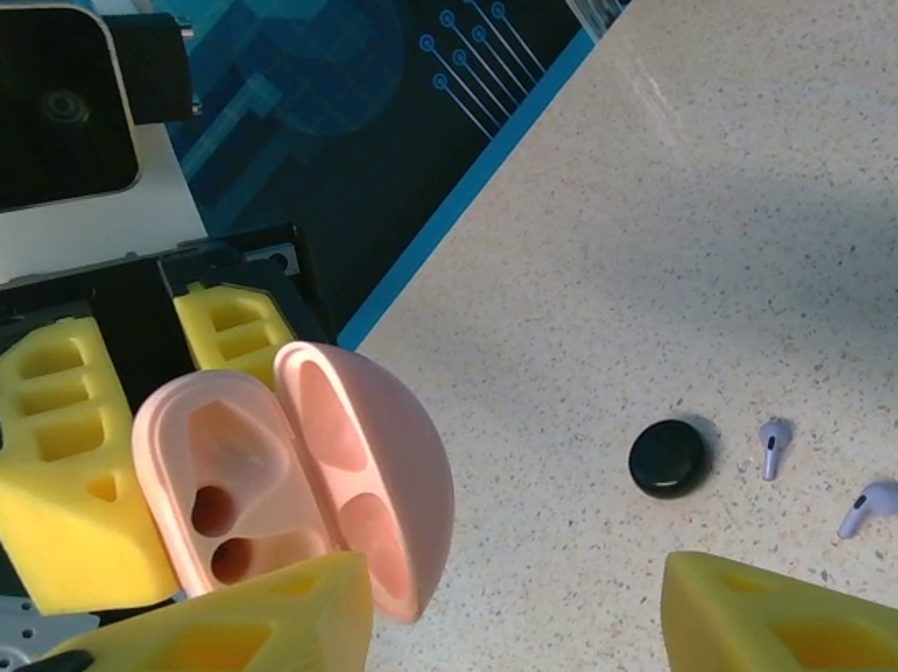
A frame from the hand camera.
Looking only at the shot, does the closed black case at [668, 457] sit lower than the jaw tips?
No.
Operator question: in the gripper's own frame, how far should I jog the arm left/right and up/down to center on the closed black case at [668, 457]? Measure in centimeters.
Move the gripper 9.3 cm to the right and 15.4 cm down.
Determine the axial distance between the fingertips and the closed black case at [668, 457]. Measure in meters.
Around 0.241 m forward.
